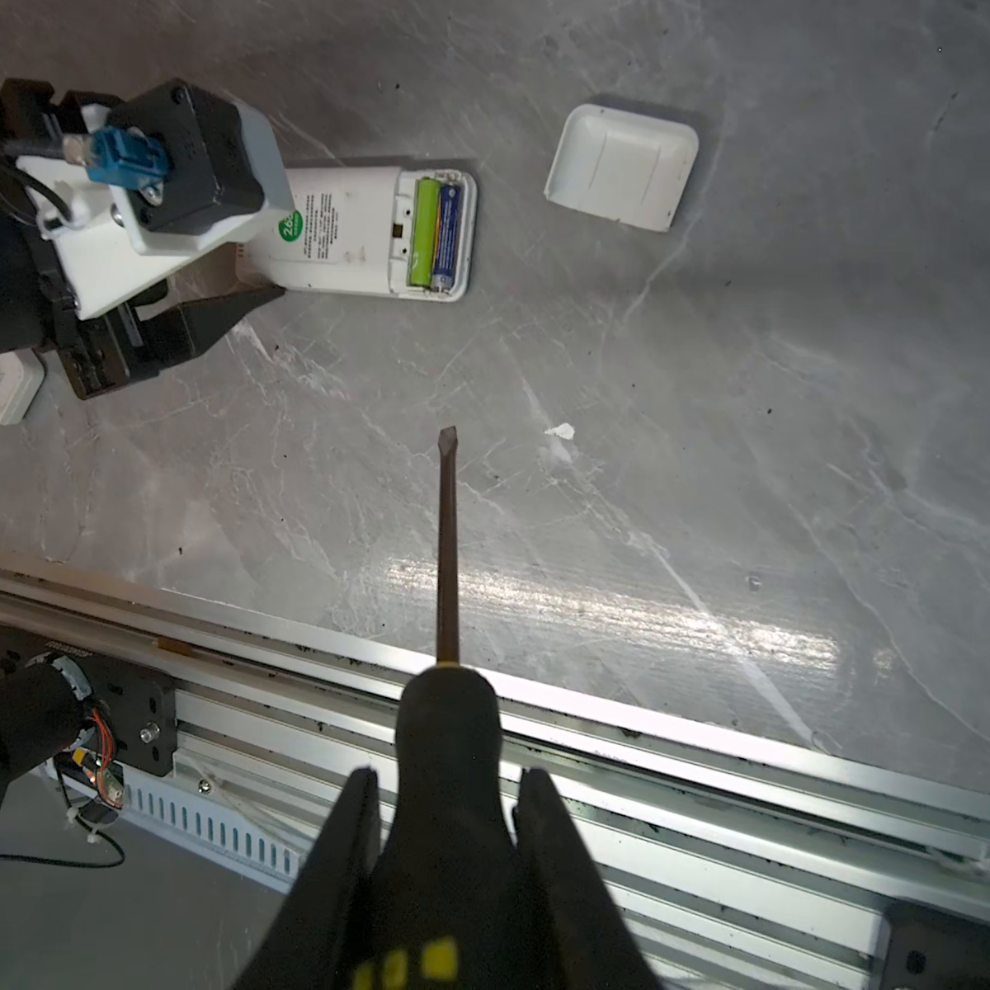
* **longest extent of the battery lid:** 5.6 centimetres
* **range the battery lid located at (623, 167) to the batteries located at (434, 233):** 8.5 centimetres
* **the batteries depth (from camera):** 25.6 centimetres
